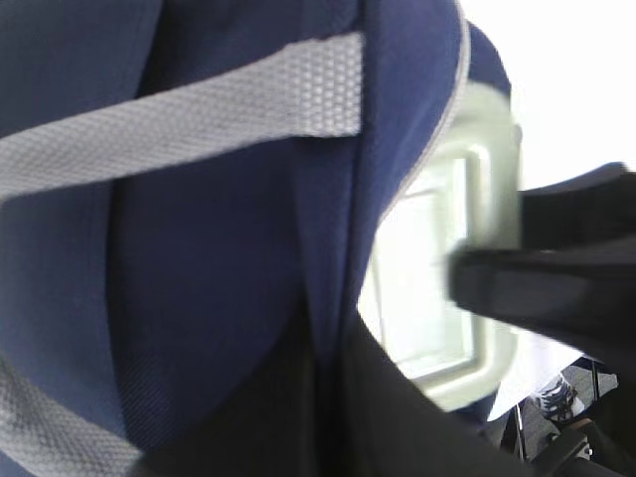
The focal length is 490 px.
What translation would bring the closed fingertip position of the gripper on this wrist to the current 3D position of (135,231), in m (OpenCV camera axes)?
(-0.049, -0.029, 0.006)

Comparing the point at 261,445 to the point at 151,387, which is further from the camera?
the point at 151,387

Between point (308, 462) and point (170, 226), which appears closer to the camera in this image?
point (308, 462)

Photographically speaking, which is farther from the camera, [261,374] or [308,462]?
[261,374]

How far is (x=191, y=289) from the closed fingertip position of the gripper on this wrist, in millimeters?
39

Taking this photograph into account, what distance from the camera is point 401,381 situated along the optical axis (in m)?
0.08

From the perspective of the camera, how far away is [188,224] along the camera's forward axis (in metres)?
0.13

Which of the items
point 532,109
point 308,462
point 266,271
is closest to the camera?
point 308,462

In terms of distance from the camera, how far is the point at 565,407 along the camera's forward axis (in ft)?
3.45

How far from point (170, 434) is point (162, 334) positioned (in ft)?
0.08

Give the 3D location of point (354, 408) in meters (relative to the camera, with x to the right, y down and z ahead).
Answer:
(0.005, 0.028, 0.074)

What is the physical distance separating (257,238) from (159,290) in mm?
29

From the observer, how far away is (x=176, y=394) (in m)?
0.13

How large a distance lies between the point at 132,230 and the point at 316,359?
63mm

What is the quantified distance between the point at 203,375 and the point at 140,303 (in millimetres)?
25

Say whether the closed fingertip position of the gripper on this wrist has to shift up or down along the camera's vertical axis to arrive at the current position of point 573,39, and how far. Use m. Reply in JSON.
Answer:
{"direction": "up", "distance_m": 0.222}

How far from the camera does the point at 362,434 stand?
0.216 feet

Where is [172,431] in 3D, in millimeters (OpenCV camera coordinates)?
(-37, 53, 125)

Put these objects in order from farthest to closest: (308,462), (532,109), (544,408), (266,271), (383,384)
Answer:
(544,408)
(532,109)
(266,271)
(383,384)
(308,462)

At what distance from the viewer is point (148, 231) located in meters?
0.13

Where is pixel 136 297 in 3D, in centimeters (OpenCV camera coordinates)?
(-4.7, 2.0, 12.8)

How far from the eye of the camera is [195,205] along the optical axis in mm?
126

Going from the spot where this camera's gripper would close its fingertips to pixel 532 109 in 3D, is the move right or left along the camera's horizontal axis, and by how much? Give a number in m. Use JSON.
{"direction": "right", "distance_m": 0.206}

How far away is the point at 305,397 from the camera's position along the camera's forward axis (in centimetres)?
7.6

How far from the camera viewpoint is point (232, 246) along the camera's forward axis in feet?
0.41
